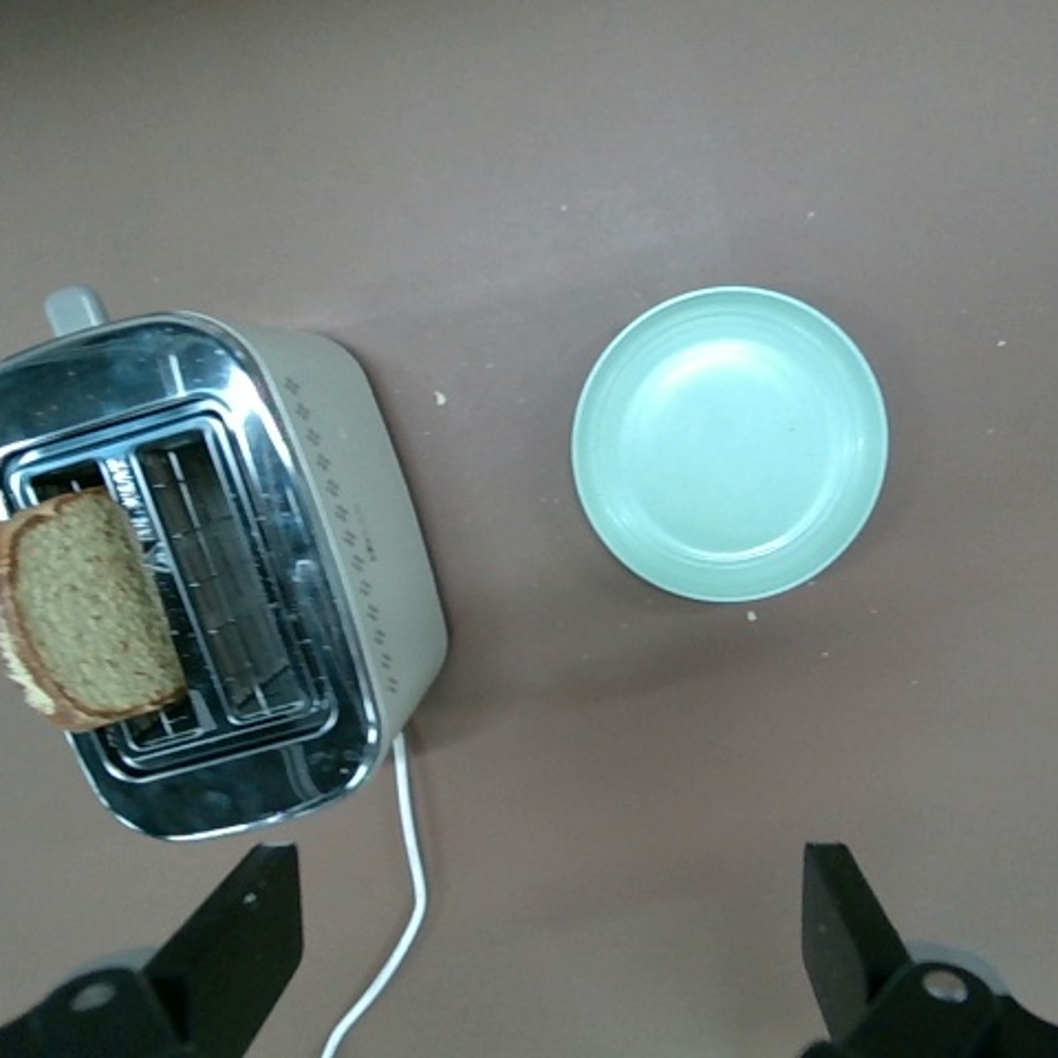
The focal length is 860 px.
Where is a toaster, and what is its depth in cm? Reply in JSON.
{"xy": [236, 439], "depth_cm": 38.5}
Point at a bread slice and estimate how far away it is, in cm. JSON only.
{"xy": [65, 594], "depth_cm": 37.3}
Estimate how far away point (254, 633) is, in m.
0.416
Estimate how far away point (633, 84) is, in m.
0.527
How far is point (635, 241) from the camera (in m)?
0.543
